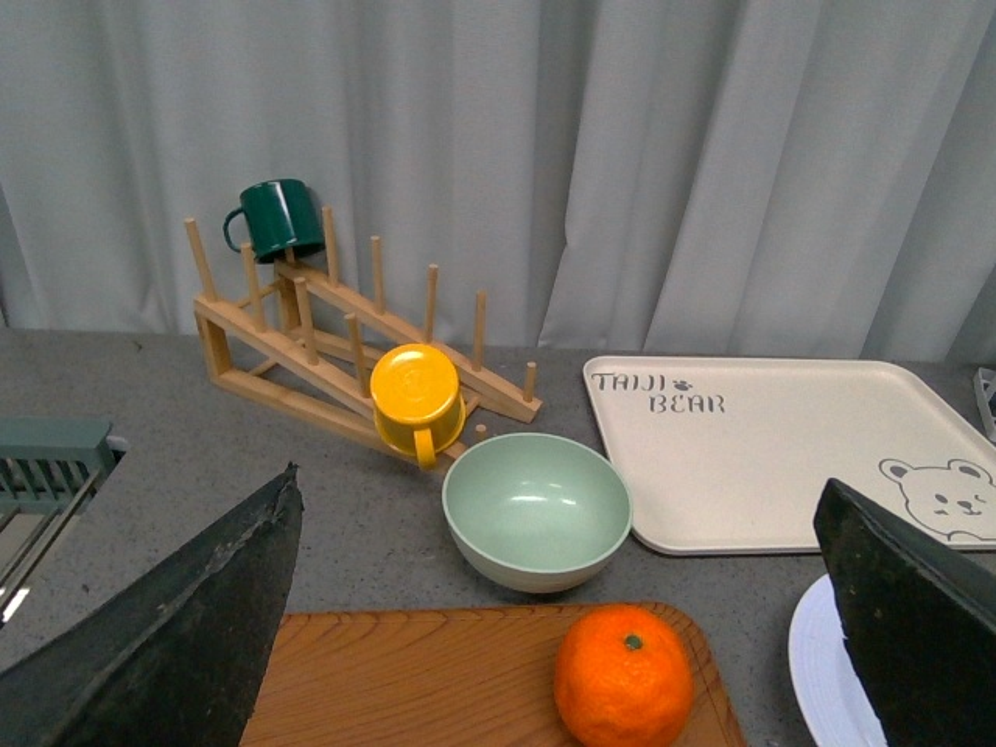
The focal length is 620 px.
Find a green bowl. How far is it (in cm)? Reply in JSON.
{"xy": [537, 506], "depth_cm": 49.9}
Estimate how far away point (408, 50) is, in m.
0.56
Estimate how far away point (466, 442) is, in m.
0.58
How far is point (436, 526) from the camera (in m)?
0.49
